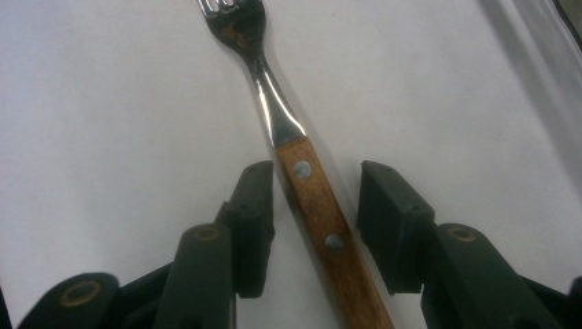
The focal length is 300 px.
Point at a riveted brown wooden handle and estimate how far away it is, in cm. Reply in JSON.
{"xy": [346, 273], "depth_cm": 9.9}
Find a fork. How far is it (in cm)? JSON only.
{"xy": [236, 18], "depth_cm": 11.8}
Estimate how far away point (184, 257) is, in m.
0.059
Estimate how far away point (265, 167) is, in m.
0.107
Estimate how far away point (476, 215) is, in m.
0.110
